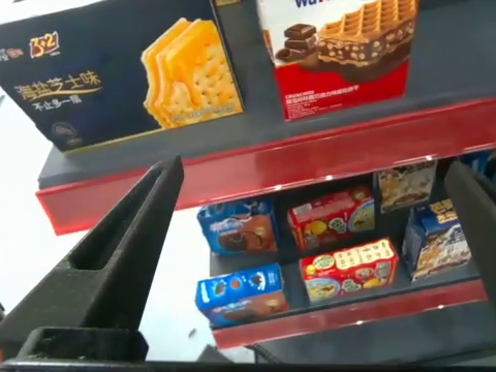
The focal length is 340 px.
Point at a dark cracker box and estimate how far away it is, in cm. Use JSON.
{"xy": [112, 71], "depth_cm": 22.7}
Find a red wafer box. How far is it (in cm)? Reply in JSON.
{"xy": [339, 52], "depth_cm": 22.0}
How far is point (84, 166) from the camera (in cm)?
25.5
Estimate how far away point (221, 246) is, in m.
0.602
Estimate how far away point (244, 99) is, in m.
0.279
